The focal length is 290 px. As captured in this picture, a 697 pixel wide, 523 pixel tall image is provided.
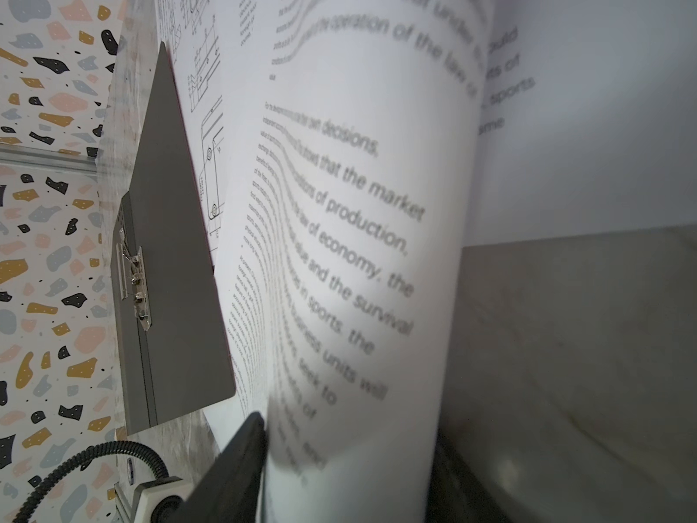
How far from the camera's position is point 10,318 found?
595 mm

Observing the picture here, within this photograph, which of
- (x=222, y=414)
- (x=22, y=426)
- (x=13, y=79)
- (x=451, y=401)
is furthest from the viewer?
(x=22, y=426)

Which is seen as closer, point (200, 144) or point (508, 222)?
point (508, 222)

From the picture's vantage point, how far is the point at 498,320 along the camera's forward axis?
0.079 m

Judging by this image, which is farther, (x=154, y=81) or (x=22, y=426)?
(x=22, y=426)

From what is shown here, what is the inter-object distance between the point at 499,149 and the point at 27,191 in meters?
0.985

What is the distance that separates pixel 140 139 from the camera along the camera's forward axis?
351 mm

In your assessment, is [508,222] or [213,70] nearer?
[508,222]

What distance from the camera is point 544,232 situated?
0.070 meters

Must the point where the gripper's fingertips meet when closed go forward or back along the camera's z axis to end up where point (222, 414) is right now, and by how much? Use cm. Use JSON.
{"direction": "forward", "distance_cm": 11.1}

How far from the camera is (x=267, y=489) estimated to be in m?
0.081

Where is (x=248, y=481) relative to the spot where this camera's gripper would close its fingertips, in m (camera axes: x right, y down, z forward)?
(-0.021, 0.002, -0.022)

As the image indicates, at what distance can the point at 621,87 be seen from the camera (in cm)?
6.0

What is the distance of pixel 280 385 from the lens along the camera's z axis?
0.278 ft

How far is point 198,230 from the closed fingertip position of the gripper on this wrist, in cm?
18.5

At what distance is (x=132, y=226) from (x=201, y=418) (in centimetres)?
29.7

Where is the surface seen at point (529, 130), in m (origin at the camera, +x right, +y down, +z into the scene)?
(0.043, -0.029, 0.071)

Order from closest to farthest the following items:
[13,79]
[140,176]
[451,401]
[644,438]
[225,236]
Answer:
1. [644,438]
2. [451,401]
3. [225,236]
4. [140,176]
5. [13,79]

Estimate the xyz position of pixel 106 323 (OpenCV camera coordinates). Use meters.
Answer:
(-0.597, 0.143, 0.699)

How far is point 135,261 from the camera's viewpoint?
0.377 meters

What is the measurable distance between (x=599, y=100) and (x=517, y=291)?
0.137 feet

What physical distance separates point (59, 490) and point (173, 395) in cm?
61.3

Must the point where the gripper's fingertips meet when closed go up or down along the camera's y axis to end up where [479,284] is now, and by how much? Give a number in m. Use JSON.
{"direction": "up", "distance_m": 0.044}

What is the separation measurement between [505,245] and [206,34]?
0.238 metres

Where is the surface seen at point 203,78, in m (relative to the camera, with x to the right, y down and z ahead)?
(-0.106, -0.125, 0.207)

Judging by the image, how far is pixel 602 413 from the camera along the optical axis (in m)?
0.066

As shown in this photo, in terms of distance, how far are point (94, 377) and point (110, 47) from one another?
65.1cm
